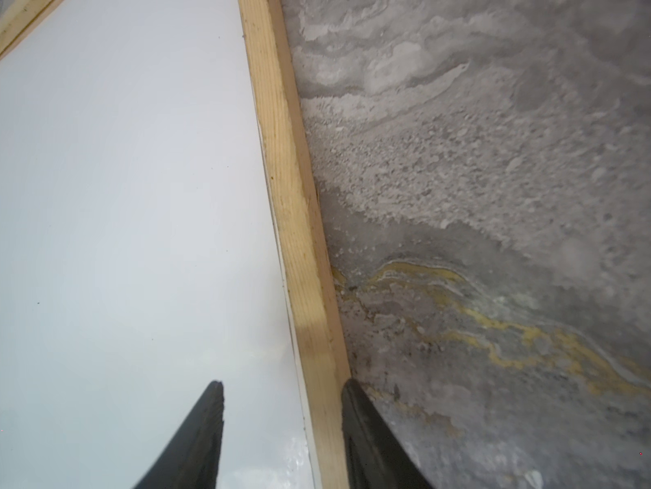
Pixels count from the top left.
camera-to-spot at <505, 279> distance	11.0 centimeters
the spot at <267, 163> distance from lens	11.8 centimeters
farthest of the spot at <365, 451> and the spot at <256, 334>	The spot at <256, 334>
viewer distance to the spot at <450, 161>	11.5 centimeters
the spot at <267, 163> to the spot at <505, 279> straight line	10.1 centimeters
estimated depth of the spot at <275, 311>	12.8 centimeters
